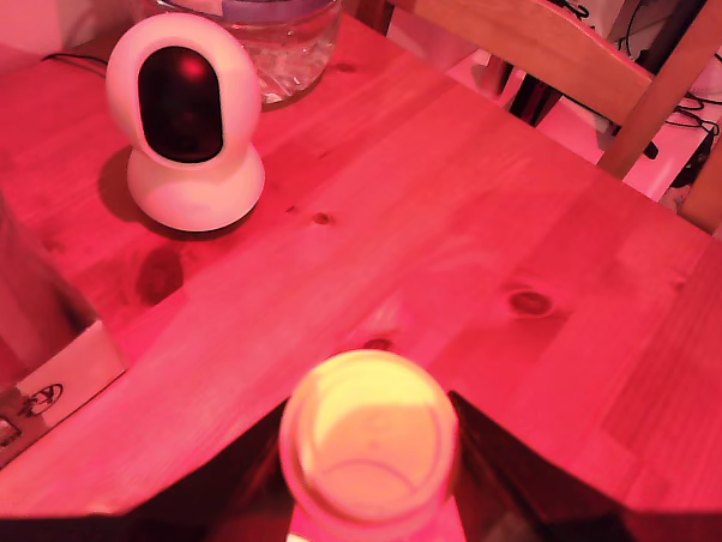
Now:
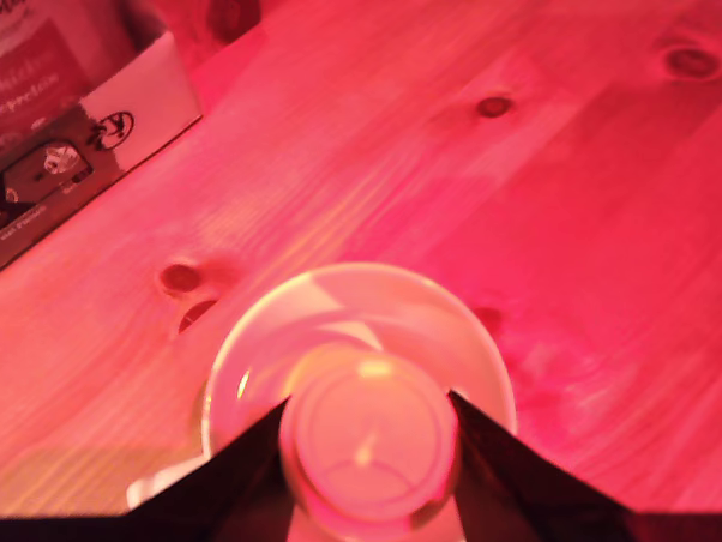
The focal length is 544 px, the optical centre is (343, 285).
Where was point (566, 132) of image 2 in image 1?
[436, 366]
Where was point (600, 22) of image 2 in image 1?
[455, 274]
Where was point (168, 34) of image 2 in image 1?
[99, 321]
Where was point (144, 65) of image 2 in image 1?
[75, 347]
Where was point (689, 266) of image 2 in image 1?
hidden
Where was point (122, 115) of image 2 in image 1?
[53, 387]
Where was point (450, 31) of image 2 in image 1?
[338, 286]
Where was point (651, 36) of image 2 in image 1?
[496, 283]
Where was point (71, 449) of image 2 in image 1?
out of view
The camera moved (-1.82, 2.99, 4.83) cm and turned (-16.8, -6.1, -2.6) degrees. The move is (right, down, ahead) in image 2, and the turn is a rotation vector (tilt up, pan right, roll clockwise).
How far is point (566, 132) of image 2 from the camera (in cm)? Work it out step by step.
In image 1: (436, 366)
Lens distortion: small
With the camera's turn undone = (436, 366) rotated by (16.8, 6.1, 2.6) degrees = (497, 211)
Disparity in y = 211 - 132 = 79 px
Pixels from centre = 211 - 285 = -74 px
Depth = (focal length · move down - pixels from centre · move ahead) / disparity = (544 · 2.99 - (-74) · 4.83) / 79 = (1626.56 - (-357.42)) / 79 = 1983.98 / 79 = 25.1 cm
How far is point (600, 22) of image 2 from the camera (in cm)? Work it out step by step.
In image 1: (455, 274)
Lens distortion: small
With the camera's turn undone = (455, 274) rotated by (16.8, 6.1, 2.6) degrees = (529, 113)
Disparity in y = 113 - 22 = 91 px
Pixels from centre = 113 - 285 = -172 px
Depth = (focal length · move down - pixels from centre · move ahead) / disparity = (544 · 2.99 - (-172) · 4.83) / 91 = (1626.56 - (-830.76)) / 91 = 2457.32 / 91 = 27.0 cm
